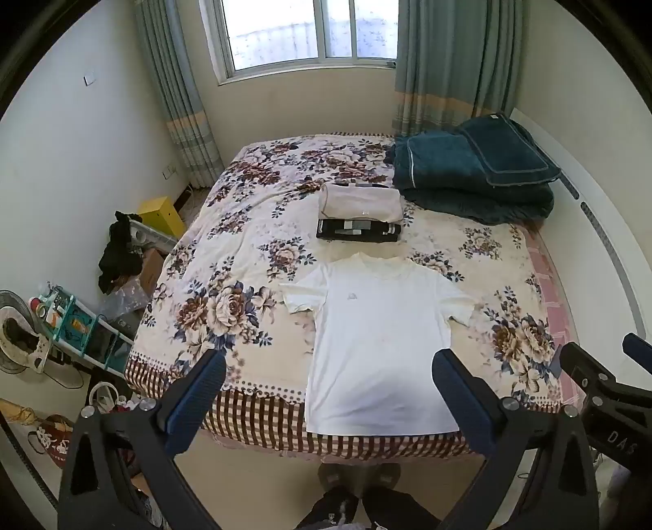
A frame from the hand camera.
Say the depth of pixel 253,112.
Answer:
About 1599 mm.
Where in the image can you see a white T-shirt?
Answer:
379,334
How far away from the viewer does pixel 443,414 sit?
Answer:
About 568 mm.
